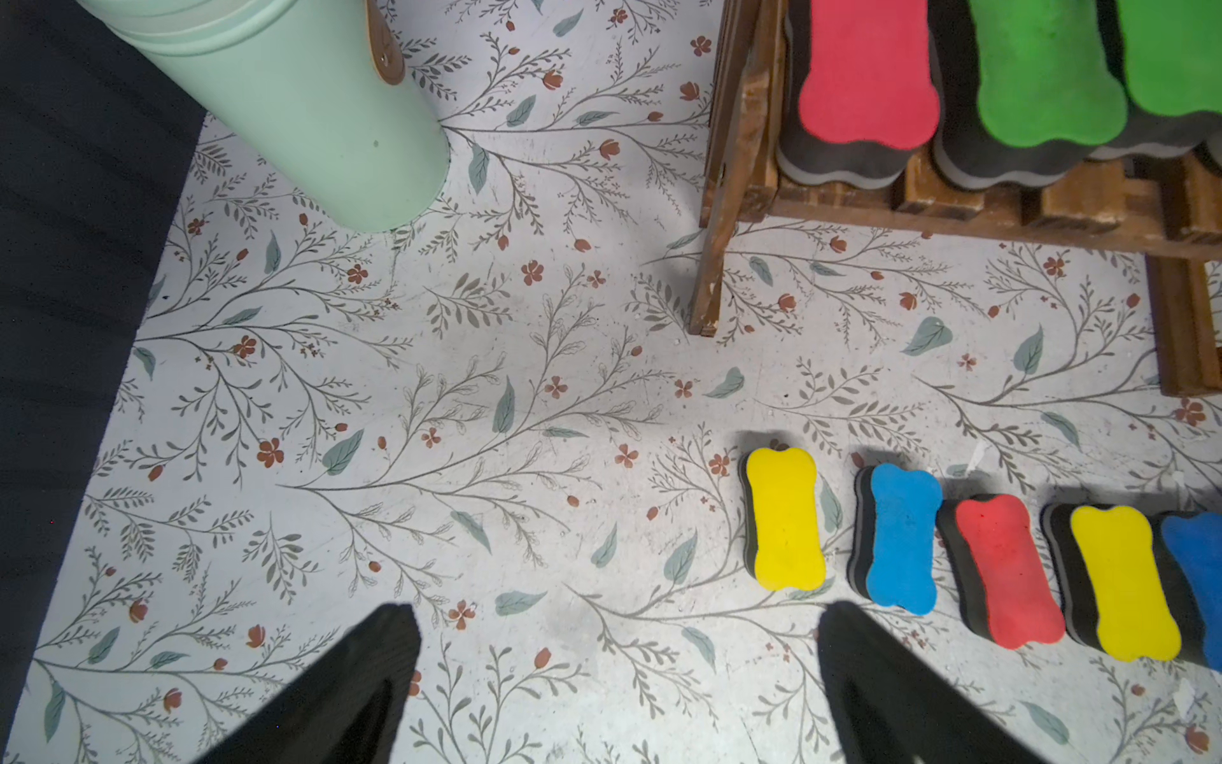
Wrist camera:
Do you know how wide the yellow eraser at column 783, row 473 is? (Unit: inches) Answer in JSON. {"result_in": 1.4}
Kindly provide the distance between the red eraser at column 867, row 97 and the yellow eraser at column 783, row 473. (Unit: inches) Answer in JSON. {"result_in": 6.9}
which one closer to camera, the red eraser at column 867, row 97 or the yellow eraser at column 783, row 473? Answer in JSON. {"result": "red eraser"}
